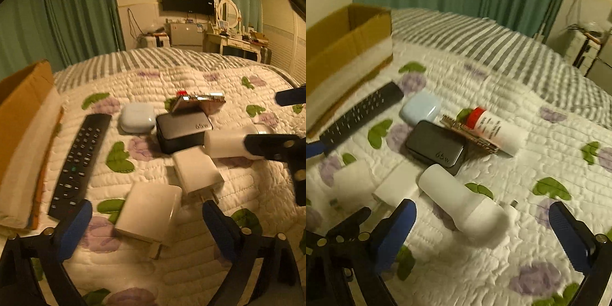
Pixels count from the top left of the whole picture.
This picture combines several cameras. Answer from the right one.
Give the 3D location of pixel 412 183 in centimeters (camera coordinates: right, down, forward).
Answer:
(-4.9, 3.1, 17.1)

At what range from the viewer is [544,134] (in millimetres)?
219

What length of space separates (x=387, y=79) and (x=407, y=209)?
0.24 metres

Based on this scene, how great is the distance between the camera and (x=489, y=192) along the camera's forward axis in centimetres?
18.5

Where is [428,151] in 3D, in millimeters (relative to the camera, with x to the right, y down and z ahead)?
(-34, -2, 185)

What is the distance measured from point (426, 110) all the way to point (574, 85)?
0.29 metres

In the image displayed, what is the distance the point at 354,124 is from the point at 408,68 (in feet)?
0.42

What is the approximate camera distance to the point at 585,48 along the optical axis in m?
0.95

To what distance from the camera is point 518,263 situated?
0.440ft

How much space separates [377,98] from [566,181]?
28.0 cm

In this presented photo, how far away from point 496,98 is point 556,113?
0.10 meters

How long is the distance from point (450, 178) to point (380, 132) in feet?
0.42

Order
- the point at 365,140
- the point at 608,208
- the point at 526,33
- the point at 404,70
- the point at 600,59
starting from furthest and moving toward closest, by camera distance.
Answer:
1. the point at 526,33
2. the point at 600,59
3. the point at 404,70
4. the point at 365,140
5. the point at 608,208

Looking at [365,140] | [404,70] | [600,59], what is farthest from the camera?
[600,59]

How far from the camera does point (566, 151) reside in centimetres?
20.1

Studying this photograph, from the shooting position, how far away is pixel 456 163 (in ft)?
0.60

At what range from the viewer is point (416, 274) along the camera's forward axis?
13.7 cm

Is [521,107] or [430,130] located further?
[521,107]

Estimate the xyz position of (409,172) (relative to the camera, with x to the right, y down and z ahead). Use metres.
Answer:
(-0.054, 0.020, 0.179)

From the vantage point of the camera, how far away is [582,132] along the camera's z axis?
0.672ft

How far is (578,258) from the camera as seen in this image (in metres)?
0.06

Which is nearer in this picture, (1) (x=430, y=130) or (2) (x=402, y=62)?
(1) (x=430, y=130)

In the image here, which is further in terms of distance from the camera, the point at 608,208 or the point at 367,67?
the point at 367,67
